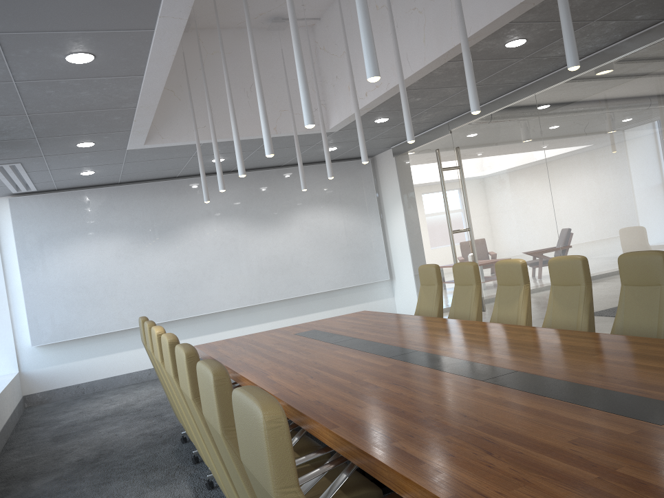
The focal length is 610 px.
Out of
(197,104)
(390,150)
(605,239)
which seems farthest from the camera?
(390,150)

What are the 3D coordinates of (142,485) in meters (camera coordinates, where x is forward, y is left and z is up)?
(5.40, 1.67, -2.09)

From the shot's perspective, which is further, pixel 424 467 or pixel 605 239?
pixel 605 239

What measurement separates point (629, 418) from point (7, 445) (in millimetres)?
7543

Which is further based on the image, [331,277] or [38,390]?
[331,277]

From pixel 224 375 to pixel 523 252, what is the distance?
689cm

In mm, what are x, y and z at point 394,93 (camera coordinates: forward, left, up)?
(7244, -744, 1846)

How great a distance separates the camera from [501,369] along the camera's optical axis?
380cm

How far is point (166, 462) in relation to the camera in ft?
19.5

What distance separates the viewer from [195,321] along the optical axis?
11093mm

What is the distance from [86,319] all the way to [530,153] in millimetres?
7512

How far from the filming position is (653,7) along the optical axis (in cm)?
558

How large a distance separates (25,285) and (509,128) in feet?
26.1

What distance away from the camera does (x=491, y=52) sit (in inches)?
244

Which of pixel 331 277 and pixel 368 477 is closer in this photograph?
pixel 368 477

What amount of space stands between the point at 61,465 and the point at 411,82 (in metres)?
5.59

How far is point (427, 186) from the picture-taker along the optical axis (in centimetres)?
1068

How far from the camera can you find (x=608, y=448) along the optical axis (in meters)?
2.33

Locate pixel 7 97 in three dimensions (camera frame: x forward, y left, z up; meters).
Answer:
(5.14, 2.75, 1.29)

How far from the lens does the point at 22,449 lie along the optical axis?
733cm

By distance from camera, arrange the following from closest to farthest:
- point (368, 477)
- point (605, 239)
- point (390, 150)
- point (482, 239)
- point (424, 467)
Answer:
point (424, 467)
point (368, 477)
point (605, 239)
point (482, 239)
point (390, 150)

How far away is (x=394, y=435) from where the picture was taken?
113 inches

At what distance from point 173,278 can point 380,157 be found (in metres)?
4.68
